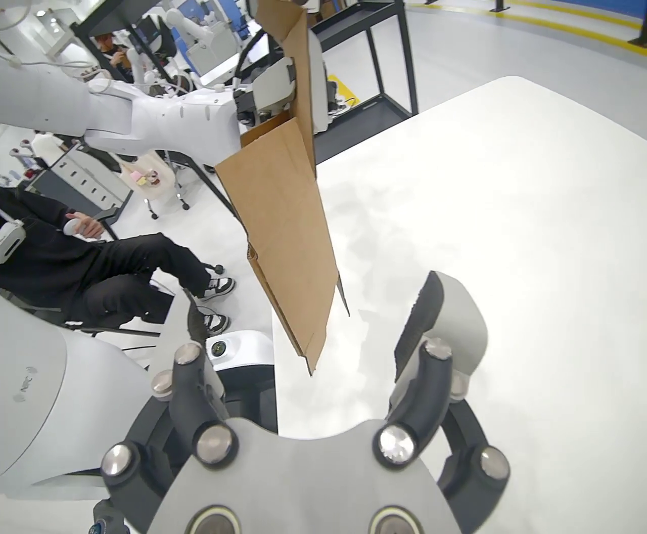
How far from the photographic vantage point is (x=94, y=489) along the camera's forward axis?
32.8cm

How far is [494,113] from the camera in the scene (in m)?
0.427

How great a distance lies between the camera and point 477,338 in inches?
3.01

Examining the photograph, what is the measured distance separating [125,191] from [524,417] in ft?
10.947

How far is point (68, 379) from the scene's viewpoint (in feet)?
0.943

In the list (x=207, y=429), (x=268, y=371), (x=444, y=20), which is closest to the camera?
(x=207, y=429)

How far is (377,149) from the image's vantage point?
50.8cm

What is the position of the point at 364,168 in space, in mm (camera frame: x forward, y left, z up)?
(491, -98, 186)

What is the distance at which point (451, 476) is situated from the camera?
0.065m

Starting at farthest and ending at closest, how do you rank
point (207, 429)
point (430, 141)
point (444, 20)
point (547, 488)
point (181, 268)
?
point (444, 20), point (181, 268), point (430, 141), point (547, 488), point (207, 429)

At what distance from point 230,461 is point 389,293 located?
0.980 feet

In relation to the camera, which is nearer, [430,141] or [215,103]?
[215,103]

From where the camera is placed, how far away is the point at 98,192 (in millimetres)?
2291

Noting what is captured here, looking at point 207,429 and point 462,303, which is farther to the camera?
point 462,303

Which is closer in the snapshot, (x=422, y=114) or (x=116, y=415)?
(x=116, y=415)

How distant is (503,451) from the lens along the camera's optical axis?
0.655 ft

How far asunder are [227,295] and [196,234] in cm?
62.9

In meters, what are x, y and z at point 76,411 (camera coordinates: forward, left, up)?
(0.284, 0.297, -0.189)

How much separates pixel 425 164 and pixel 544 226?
212 mm

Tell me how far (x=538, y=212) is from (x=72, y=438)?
0.654 metres

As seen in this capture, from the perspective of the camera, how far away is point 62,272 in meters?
0.847

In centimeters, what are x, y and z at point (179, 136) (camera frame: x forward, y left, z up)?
(36.5, 20.6, 18.8)

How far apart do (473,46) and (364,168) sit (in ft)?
6.476
